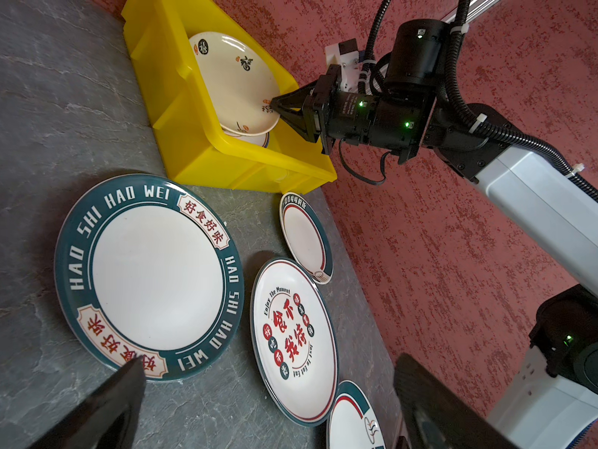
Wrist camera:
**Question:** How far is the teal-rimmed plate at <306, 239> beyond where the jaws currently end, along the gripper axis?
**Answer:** 39.2 cm

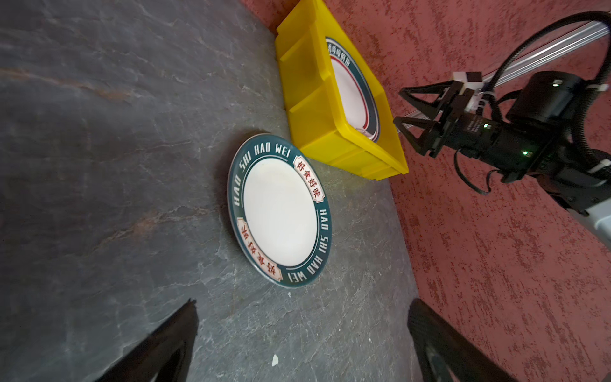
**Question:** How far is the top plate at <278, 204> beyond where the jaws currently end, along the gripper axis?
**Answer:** 17.8 cm

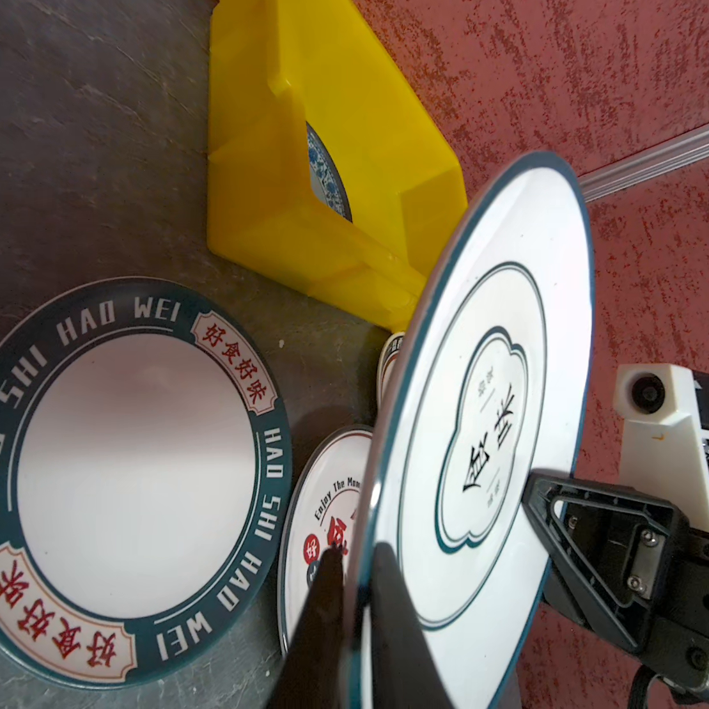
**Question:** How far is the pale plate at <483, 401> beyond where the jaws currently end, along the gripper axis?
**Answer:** 5.5 cm

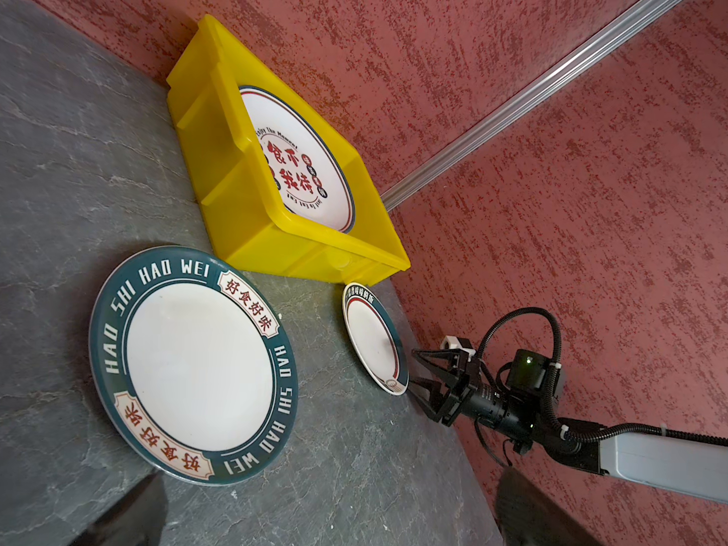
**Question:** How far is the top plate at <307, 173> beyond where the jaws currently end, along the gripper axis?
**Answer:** 41.6 cm

